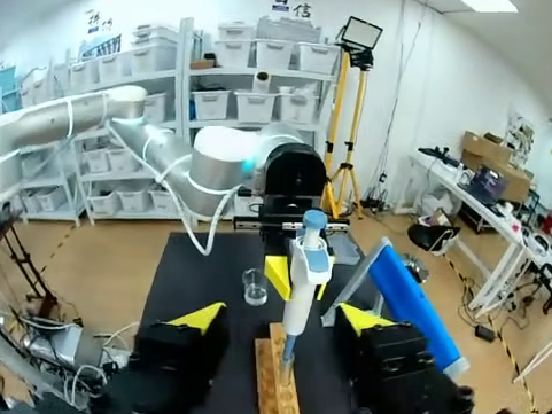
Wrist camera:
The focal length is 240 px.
0.8 m — is the spot at pixel (131, 304) closer than that to the camera?
=> No.
What's the distance to the spot at pixel (242, 387) from the camera position? Round it.
=> About 0.4 m.
From the camera, how far is the spot at pixel (371, 94)? Round it.
=> About 2.2 m.
Kindly provide the distance between the spot at pixel (315, 20) and the spot at pixel (371, 94). Round it.
=> About 1.0 m.
Tell me if the spot at pixel (315, 20) is nearer to the camera than 0.9 m.
=> No.
Quick one: the spot at pixel (372, 255) nearer the lens than the spot at pixel (79, 166)?
=> Yes.
How far is the spot at pixel (220, 140) from me, looking through this camera? Round it.
=> About 0.4 m.
